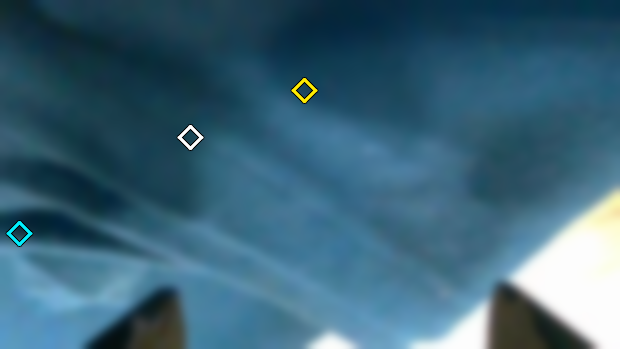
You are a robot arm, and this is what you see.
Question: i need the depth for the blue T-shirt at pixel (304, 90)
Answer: 12.6 centimeters

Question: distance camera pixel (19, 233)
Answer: 12.6 centimeters

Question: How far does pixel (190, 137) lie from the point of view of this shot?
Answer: 12.9 centimeters

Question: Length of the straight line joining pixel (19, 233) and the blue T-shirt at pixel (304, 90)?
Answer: 7.4 centimeters

